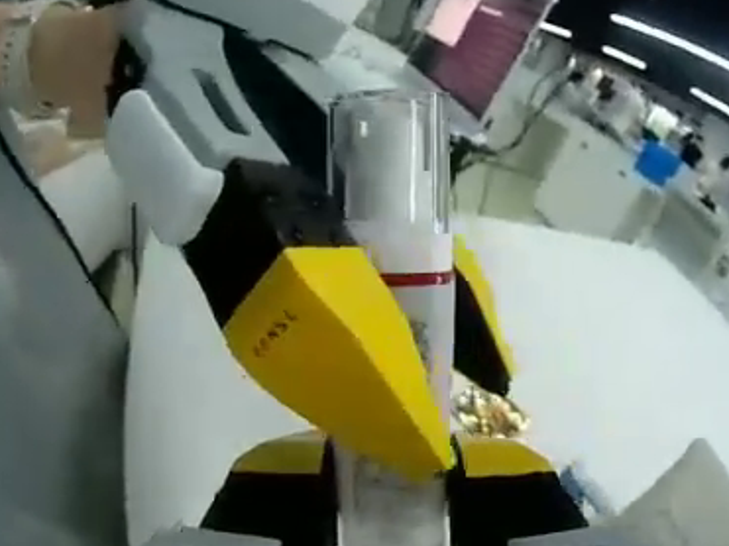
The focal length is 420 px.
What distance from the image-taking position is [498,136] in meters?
3.401

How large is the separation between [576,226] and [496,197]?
0.662 metres

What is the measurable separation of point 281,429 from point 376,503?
7.82 inches

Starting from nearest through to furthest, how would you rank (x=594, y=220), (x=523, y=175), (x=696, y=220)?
(x=696, y=220)
(x=594, y=220)
(x=523, y=175)

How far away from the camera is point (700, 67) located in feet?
10.664

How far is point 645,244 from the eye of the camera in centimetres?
173.1

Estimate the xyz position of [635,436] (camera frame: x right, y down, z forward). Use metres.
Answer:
(0.288, 0.183, 0.356)

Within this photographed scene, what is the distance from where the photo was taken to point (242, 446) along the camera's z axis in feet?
0.831

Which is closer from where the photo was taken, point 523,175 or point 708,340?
point 708,340

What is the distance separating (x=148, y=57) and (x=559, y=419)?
0.412 metres

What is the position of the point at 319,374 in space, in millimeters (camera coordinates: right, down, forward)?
(-8, 17, 70)

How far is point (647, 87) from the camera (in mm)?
3757

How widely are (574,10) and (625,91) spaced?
132.6cm

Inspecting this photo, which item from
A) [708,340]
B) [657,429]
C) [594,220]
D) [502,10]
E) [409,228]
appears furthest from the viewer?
[594,220]

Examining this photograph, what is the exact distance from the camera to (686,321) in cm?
64.1

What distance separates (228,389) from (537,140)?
11.409ft

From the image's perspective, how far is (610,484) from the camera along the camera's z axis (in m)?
0.300

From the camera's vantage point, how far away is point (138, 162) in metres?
0.075

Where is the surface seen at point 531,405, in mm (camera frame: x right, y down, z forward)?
(157, 129, 362)

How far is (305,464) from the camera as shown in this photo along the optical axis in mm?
89

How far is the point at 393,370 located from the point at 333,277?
1.9cm

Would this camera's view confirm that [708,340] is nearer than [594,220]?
Yes

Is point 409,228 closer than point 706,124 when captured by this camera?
Yes
